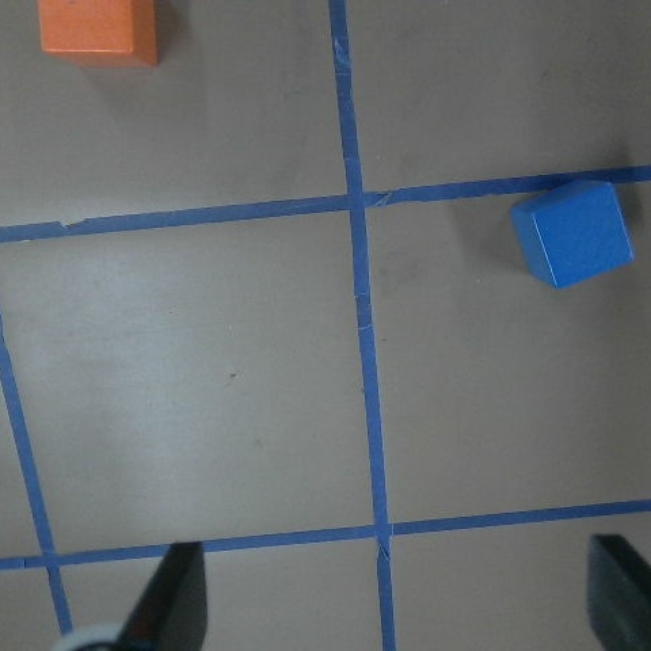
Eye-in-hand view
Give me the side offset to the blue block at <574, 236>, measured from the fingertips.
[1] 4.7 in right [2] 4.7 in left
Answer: [1] 4.7 in right
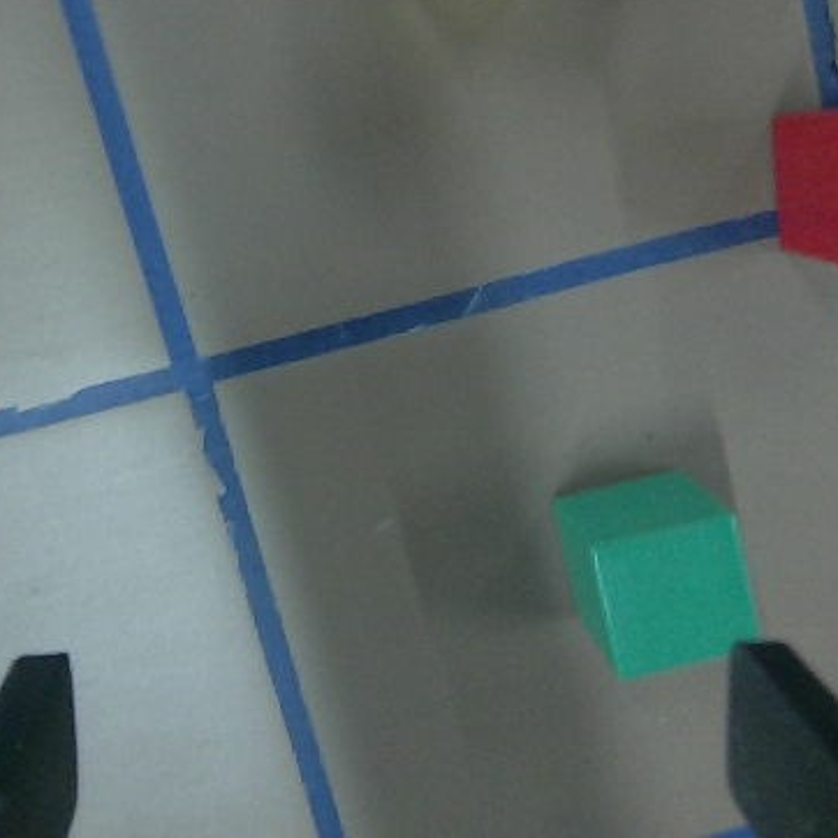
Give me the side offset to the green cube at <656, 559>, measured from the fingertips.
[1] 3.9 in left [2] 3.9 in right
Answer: [2] 3.9 in right
